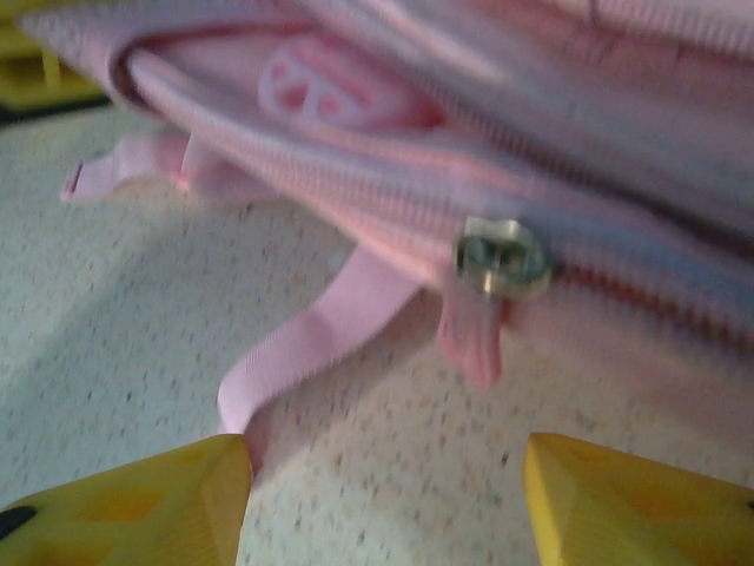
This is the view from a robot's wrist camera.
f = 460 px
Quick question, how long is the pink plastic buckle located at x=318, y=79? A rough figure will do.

3cm

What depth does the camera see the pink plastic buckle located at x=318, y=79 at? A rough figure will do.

10cm

